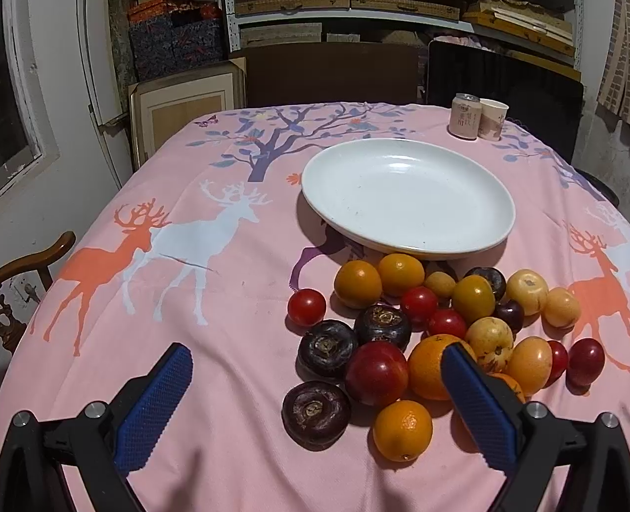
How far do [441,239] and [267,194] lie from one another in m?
0.221

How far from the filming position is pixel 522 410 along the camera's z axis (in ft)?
0.200

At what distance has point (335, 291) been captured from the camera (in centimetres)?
24.1

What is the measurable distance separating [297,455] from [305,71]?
4.844 feet

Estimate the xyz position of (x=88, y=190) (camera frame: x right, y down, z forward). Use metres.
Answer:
(-1.084, -0.318, 1.137)

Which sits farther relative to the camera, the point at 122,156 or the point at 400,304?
the point at 122,156

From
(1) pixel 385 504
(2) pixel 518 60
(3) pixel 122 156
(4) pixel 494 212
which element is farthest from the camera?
(3) pixel 122 156

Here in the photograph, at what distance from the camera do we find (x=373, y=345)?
0.585 ft

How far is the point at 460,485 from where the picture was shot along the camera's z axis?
13.1cm

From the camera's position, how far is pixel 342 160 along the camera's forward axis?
406 mm

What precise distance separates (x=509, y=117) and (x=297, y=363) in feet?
5.295

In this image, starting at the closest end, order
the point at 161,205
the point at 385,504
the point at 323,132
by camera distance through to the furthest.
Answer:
1. the point at 385,504
2. the point at 161,205
3. the point at 323,132

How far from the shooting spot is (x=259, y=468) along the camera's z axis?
148 mm

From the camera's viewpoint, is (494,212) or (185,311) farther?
(494,212)

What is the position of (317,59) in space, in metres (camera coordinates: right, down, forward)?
(0.010, -0.925, 1.215)

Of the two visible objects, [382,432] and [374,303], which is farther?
[374,303]

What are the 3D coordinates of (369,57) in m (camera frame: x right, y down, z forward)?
(0.253, -0.933, 1.196)

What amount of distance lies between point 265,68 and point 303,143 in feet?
3.386

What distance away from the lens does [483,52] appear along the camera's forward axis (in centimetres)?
102.6

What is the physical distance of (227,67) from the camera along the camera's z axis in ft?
3.935

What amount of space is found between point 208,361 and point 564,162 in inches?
28.36

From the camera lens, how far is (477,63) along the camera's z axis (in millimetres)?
1065

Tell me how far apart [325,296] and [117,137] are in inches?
64.31
